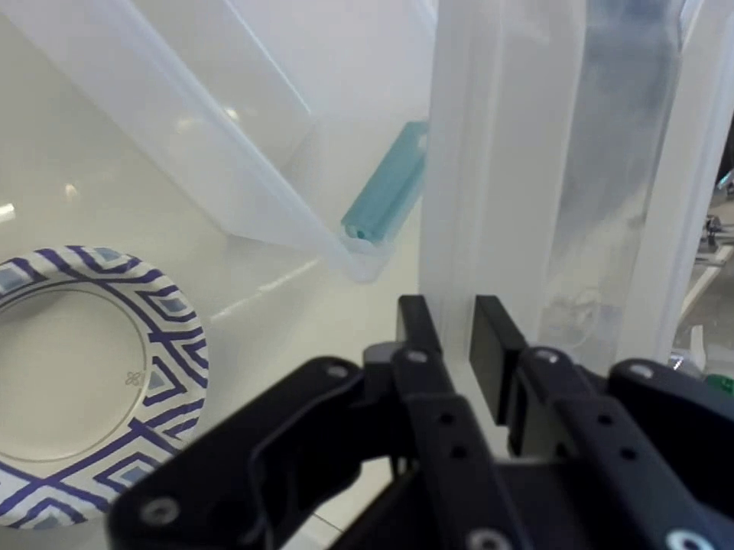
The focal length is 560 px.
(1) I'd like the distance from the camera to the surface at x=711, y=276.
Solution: roughly 0.826m
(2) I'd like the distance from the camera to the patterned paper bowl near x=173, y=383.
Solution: roughly 0.348m
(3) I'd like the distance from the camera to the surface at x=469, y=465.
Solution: roughly 0.086m
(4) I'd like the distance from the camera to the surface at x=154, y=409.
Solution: roughly 0.348m
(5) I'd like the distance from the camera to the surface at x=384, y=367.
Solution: roughly 0.132m
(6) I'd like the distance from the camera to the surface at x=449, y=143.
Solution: roughly 0.152m
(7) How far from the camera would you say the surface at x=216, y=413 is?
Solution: roughly 0.398m
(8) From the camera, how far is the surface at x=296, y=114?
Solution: roughly 0.424m
